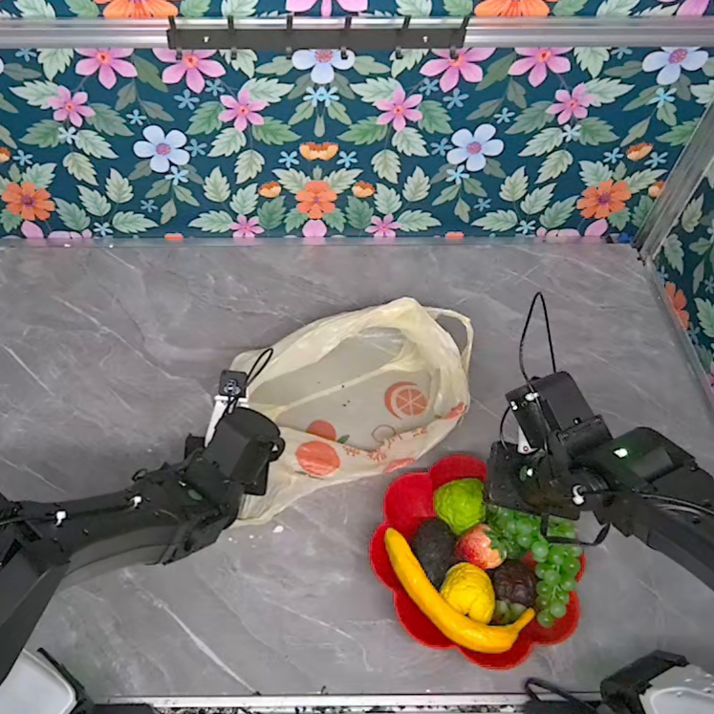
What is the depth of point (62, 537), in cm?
50.0
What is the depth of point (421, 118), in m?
1.085
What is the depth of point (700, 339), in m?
1.137
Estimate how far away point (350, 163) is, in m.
1.149
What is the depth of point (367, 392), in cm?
104.6
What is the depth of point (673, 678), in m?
0.657
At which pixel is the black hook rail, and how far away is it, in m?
(452, 41), 0.943 m
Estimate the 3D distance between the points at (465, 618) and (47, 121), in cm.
89.9
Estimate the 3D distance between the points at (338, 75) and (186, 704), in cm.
84.3
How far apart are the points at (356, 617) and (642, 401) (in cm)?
53.7
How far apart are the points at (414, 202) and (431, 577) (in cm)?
63.0
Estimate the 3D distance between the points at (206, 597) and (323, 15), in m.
0.774
